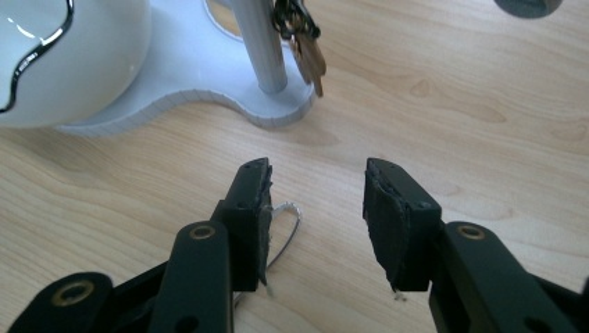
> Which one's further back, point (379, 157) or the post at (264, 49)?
For point (379, 157) versus the post at (264, 49), the deeper object is point (379, 157).
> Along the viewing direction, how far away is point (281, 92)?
The z-distance from the camera to point (281, 92) is 8 in.
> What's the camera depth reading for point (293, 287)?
Measured from the camera, point (293, 287) is 7 in away.
